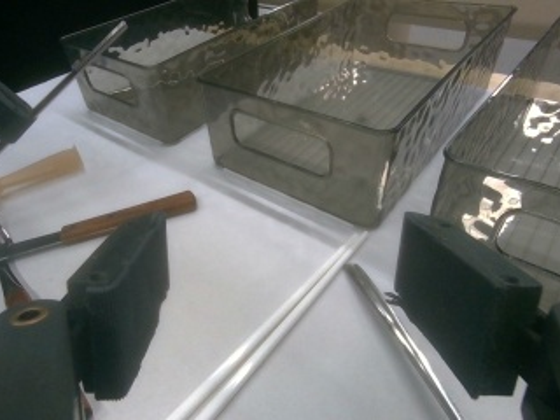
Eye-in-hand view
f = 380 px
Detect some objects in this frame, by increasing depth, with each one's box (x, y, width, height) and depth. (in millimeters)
white chopstick: [168, 231, 200, 189]; 185 mm
silver metal utensil: [346, 264, 116, 156]; 197 mm
clear gray plastic bin: [61, 0, 256, 144]; 319 mm
clear gray plastic bin: [200, 0, 314, 228]; 376 mm

